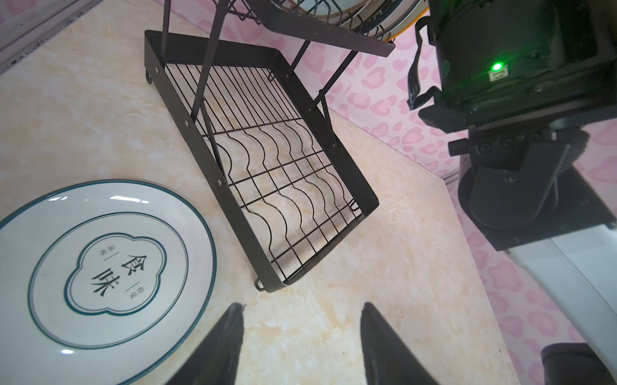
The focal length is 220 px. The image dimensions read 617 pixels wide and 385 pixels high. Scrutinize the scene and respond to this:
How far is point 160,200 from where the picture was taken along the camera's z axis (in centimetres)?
28.0

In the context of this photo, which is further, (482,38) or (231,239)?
(231,239)

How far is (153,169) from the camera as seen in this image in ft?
1.01

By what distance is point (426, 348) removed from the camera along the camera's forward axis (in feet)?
1.42

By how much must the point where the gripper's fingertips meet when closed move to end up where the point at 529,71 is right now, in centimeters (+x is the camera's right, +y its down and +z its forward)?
(12.2, -11.1, 2.0)

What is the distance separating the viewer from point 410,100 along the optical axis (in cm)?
16.1

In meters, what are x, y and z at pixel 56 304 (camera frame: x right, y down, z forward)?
(-0.231, 0.100, 0.203)

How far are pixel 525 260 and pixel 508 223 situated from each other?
42 millimetres

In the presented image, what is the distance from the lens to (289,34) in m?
0.19

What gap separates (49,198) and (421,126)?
869 millimetres

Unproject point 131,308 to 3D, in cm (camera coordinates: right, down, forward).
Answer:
(-18.0, 11.6, 23.0)

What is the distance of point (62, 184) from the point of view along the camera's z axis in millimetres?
248

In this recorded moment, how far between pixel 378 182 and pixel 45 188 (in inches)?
24.65

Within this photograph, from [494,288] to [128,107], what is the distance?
1.04m

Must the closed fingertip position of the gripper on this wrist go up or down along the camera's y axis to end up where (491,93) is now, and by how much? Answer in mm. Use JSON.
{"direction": "up", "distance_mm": 106}

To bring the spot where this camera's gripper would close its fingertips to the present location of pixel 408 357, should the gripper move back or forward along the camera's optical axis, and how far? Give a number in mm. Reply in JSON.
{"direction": "back", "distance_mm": 31}

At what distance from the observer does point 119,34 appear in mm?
377

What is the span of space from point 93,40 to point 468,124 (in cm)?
52.5

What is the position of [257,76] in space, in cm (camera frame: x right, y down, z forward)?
(-10.5, -26.4, 52.6)

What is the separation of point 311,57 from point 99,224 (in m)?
0.55

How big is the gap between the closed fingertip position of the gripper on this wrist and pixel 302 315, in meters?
0.27

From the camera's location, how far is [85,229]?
0.24 meters

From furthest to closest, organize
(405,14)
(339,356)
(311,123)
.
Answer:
1. (311,123)
2. (339,356)
3. (405,14)

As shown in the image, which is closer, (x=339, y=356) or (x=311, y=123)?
(x=339, y=356)

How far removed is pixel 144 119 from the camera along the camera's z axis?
33.4 centimetres

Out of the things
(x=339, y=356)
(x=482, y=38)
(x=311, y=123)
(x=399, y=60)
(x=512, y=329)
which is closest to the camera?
(x=482, y=38)
